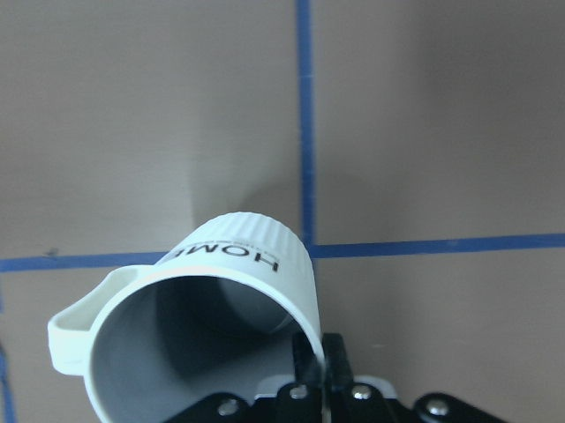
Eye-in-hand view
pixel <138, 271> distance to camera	22.1 centimetres
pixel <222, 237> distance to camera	16.5 centimetres
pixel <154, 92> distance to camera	27.9 centimetres
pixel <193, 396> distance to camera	17.9 centimetres
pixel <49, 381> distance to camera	31.9 centimetres
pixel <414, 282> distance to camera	29.1 centimetres
